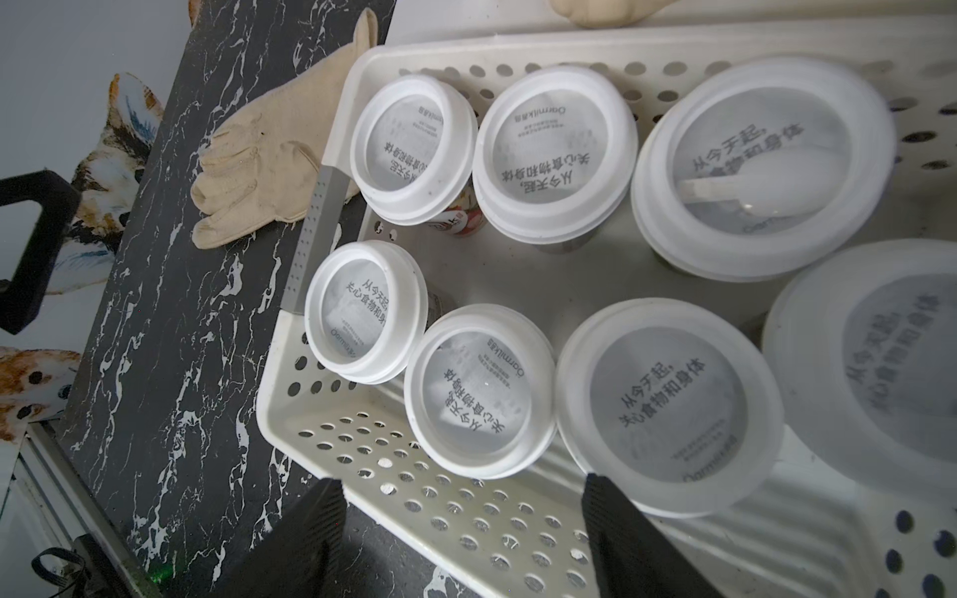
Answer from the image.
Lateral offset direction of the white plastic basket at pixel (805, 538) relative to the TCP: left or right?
For the white plastic basket at pixel (805, 538), it's right.

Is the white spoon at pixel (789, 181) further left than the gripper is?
no

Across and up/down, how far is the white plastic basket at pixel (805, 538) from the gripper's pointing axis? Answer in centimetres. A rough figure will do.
In the gripper's own frame, pointing the fingers straight at the white plastic basket at pixel (805, 538) calls for a shift of 16 centimetres right and 7 centimetres down.

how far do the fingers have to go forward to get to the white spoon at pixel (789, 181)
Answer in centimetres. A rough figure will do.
About 6 centimetres, forward only.

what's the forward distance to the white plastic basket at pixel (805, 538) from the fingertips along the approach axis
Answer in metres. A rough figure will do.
About 0.03 metres along the axis.

